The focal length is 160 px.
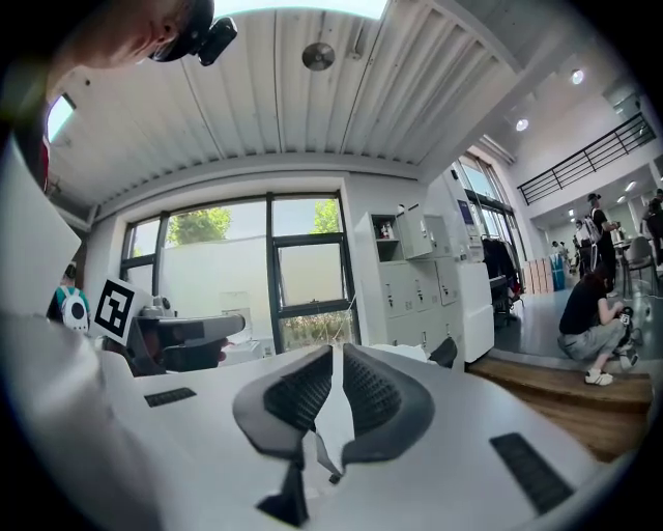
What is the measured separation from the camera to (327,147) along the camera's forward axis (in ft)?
5.611

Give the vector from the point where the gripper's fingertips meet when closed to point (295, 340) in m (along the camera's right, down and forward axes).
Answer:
(-0.457, 0.831, 1.673)

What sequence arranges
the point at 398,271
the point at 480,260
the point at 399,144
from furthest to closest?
the point at 480,260 > the point at 399,144 > the point at 398,271

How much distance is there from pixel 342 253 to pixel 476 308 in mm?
1748

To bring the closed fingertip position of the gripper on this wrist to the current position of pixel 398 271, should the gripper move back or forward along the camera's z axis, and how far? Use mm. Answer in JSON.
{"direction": "forward", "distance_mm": 1165}

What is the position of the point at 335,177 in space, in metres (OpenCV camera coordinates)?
(0.015, -1.157, 1.853)

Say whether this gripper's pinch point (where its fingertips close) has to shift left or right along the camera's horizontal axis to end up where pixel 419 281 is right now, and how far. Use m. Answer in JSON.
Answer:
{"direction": "right", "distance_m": 0.766}

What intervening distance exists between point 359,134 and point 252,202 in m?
1.641

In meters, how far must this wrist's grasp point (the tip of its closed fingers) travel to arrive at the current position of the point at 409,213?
1.423

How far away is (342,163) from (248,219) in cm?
142.8

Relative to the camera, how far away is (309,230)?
2.015 metres

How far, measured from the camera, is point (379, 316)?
1280 mm

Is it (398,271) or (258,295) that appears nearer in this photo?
(398,271)

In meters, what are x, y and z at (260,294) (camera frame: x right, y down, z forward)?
(-0.871, 0.310, 1.749)

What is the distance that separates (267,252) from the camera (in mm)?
1792

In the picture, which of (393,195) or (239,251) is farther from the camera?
(393,195)

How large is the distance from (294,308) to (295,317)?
4.64 inches

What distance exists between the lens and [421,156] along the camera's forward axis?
1885 millimetres

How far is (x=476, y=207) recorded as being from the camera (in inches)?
115.77

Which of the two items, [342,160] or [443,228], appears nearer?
[443,228]

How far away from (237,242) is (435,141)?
298.4 cm

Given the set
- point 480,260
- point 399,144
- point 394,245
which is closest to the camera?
point 394,245

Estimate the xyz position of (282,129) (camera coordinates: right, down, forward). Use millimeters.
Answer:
(-561, -1509, 1332)

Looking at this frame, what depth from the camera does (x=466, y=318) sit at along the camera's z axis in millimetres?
1339

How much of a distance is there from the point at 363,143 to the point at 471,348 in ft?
8.984

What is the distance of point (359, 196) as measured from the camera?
1.871 meters

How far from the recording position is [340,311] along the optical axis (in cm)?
193.8
